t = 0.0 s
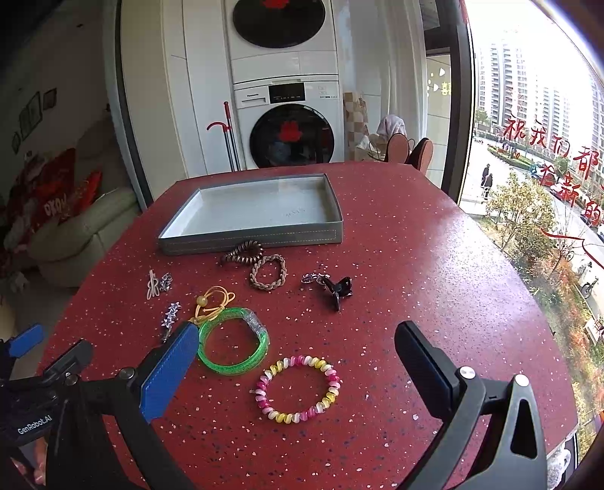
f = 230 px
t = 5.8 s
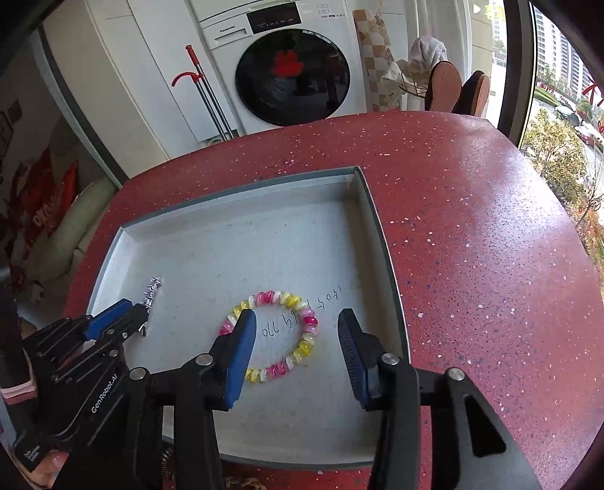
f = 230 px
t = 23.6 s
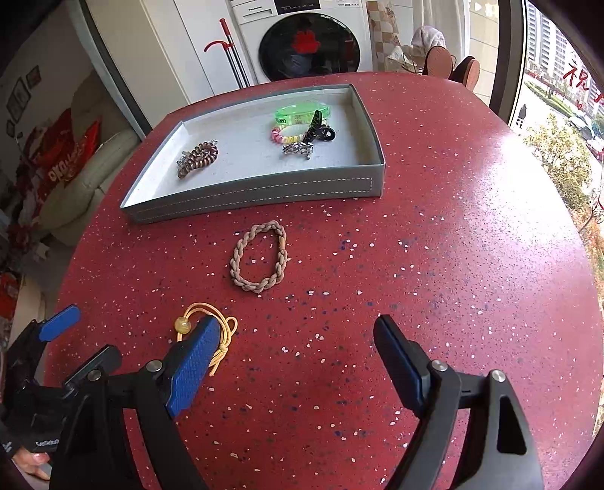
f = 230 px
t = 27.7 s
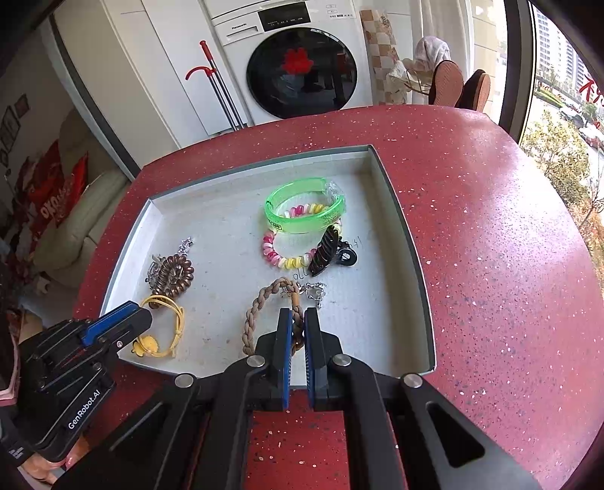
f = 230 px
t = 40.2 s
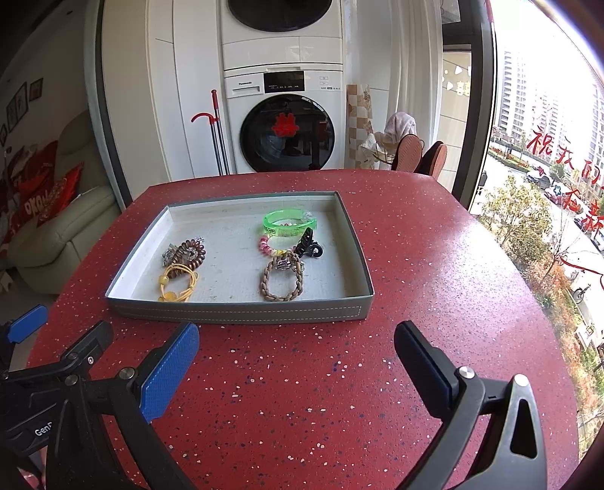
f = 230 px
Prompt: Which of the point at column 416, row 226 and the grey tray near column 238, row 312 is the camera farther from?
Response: The point at column 416, row 226, it's more distant.

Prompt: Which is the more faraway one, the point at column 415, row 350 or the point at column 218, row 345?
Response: That would be the point at column 218, row 345.

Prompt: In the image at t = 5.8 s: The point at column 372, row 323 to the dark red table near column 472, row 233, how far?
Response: roughly 12.5 cm

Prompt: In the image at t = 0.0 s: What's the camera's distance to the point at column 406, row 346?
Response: 9.0 cm, roughly.

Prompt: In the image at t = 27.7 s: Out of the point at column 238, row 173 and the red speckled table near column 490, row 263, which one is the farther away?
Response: I think the point at column 238, row 173.

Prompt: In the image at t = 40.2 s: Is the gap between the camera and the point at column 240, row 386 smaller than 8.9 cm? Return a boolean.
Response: false

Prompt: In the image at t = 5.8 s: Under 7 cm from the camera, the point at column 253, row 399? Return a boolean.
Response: false

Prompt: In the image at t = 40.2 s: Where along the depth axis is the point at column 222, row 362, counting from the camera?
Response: Depth: 18.8 cm.

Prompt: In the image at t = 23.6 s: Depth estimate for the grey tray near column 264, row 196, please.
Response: Depth: 20.0 cm.

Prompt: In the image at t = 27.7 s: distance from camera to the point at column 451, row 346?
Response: 12.8 cm from the camera.

